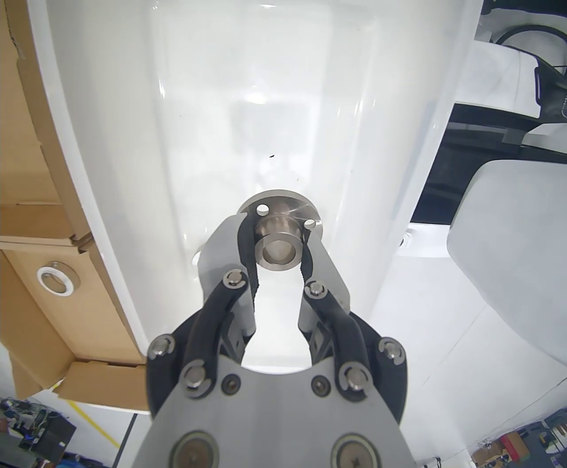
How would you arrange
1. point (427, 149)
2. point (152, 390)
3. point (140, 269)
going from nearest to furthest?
point (152, 390) → point (427, 149) → point (140, 269)

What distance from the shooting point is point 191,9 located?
0.472 feet

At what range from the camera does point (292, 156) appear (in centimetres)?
19.7

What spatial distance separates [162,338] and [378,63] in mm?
231

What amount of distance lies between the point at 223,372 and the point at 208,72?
20.5cm

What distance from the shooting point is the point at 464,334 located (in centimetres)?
149.3

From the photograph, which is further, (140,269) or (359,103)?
(140,269)

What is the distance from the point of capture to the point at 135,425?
0.654 metres

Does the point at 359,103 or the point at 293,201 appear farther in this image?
the point at 359,103

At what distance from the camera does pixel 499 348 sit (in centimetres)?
165.1

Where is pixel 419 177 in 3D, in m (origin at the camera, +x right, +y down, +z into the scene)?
(0.144, -0.061, 0.209)

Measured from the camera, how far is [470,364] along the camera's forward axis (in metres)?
1.748

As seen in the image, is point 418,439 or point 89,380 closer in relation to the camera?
point 89,380

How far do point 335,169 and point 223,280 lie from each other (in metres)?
0.163

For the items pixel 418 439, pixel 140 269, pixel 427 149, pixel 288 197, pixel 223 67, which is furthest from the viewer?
pixel 418 439

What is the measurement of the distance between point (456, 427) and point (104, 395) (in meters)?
3.927

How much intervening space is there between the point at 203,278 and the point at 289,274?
179 mm

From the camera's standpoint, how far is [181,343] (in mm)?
74

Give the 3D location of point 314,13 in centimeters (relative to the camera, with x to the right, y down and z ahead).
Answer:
(2.8, -16.6, 14.6)

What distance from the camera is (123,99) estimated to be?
0.172 meters

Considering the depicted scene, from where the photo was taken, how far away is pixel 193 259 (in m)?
0.240

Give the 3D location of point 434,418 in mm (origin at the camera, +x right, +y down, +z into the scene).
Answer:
(1856, 2133, 2275)

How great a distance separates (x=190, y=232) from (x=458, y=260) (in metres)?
0.347
